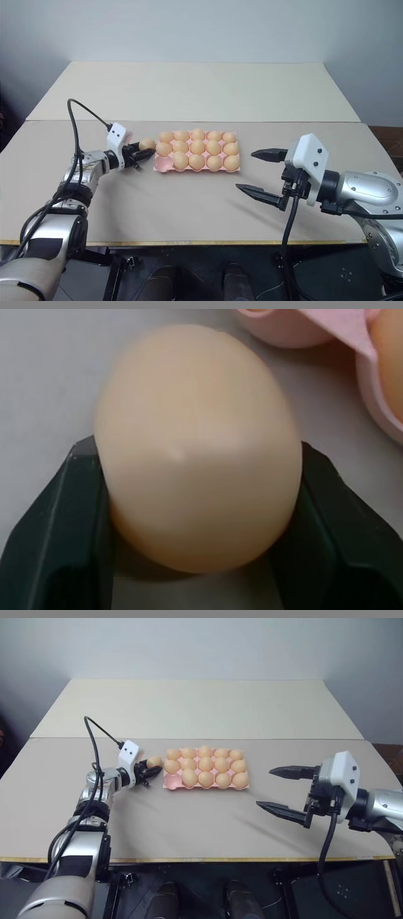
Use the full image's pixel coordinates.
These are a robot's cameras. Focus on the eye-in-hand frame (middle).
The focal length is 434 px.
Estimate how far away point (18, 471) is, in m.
0.095
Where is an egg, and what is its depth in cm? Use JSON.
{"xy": [198, 449], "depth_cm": 6.5}
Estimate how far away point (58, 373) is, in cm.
11.2
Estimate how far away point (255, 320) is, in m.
0.099
